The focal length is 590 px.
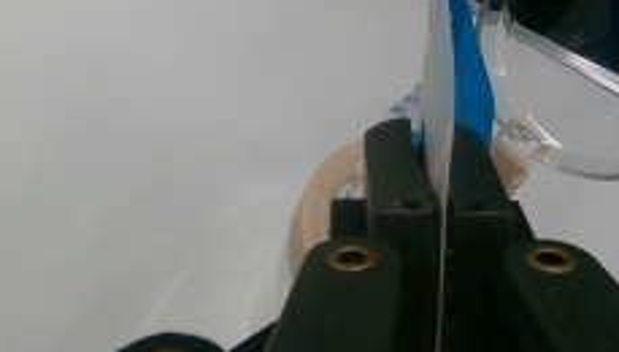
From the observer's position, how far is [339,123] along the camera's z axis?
0.328m

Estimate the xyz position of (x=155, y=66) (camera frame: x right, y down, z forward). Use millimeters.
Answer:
(-79, -57, 319)

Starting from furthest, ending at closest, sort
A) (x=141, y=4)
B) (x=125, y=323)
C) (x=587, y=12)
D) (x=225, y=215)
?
(x=141, y=4)
(x=225, y=215)
(x=125, y=323)
(x=587, y=12)

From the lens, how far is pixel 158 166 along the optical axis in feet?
0.931

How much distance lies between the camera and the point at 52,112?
0.943 feet

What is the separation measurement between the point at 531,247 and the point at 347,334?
0.030m

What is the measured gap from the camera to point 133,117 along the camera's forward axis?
0.296m

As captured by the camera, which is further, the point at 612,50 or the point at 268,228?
the point at 268,228

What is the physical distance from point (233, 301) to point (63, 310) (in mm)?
65

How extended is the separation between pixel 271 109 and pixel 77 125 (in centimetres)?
9.5

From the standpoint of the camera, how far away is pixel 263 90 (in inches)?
12.91

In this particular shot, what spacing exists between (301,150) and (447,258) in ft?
0.745

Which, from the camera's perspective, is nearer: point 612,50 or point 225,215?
point 612,50

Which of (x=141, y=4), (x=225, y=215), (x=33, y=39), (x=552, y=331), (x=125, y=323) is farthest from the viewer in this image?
(x=141, y=4)

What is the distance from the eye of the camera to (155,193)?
0.903 ft

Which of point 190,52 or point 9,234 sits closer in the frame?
point 9,234

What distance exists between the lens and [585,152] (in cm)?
18.3

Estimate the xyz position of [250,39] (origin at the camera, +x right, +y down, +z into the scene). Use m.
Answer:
(-0.033, -0.079, 0.348)

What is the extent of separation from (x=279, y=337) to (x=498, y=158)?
6.18 inches

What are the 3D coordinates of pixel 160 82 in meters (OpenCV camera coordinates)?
(-0.075, -0.048, 0.313)

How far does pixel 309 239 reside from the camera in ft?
0.557

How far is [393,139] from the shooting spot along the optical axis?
11.5 centimetres

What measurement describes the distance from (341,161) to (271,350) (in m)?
0.131
